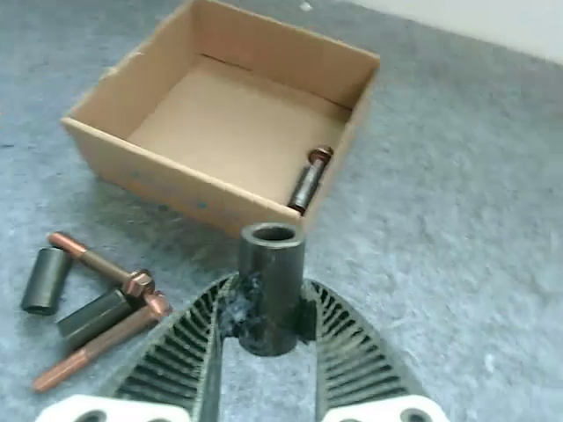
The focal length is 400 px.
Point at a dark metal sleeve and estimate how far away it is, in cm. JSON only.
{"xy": [54, 263], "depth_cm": 22.2}
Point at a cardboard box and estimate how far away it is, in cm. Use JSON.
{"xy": [204, 123], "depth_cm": 30.5}
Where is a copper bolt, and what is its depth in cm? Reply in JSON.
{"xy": [157, 308], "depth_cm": 21.1}
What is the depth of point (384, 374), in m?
0.085
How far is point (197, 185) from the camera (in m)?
0.220
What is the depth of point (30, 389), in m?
0.200
